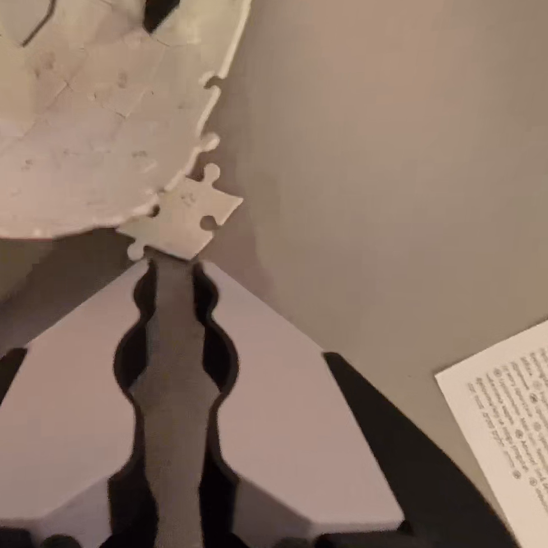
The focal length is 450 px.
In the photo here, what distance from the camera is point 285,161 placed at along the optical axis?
0.162 m

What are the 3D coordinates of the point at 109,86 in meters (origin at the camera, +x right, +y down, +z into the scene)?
(-0.053, -0.059, 0.140)

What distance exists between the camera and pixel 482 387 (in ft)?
0.551

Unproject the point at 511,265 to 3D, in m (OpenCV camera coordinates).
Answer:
(0.075, -0.002, 0.172)

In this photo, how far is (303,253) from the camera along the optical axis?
16.1 centimetres

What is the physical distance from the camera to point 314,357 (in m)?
0.097

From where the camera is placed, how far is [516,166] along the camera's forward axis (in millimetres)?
174

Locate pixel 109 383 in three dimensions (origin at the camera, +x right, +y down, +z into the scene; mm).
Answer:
(-32, 21, 80)

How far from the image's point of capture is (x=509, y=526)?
0.547ft

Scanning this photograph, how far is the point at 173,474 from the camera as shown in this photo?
0.148m

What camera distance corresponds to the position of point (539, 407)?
0.170 metres

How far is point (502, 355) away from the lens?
16.9 centimetres
